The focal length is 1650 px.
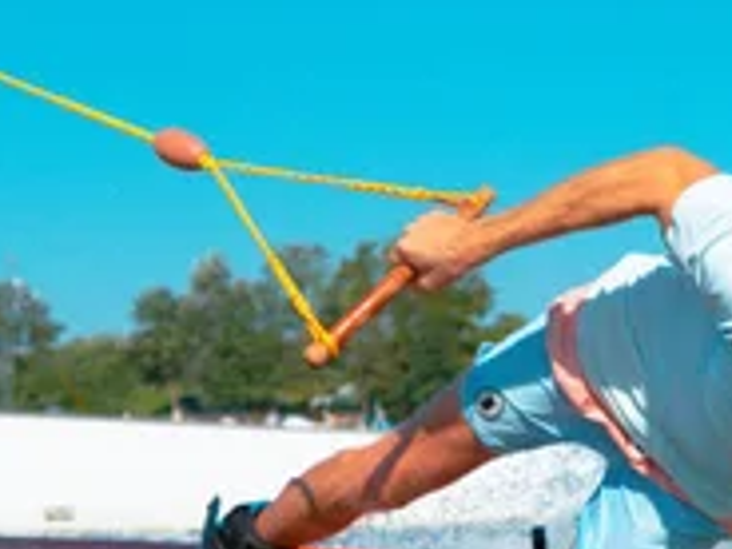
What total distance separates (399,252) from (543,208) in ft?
1.15

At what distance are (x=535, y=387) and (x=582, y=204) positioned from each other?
97 cm

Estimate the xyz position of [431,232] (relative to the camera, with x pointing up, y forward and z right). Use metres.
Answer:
(0.10, 3.85, 0.16)

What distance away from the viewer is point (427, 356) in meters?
60.2

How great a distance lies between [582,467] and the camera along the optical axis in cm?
1739

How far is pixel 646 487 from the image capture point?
14.7 ft

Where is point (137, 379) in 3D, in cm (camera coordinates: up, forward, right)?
(-465, 7370, -988)

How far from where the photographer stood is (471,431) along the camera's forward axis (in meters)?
4.76

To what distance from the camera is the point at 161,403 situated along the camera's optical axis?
7178 cm

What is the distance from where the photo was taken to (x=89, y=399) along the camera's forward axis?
240 ft

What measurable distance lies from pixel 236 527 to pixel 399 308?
54064 millimetres

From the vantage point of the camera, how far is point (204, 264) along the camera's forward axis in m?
78.6

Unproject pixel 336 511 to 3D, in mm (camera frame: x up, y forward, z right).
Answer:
(-707, 4945, -84)

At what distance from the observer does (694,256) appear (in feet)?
11.9

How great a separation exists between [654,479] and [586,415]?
26cm

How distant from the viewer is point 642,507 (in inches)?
176

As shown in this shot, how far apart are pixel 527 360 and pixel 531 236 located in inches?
37.0
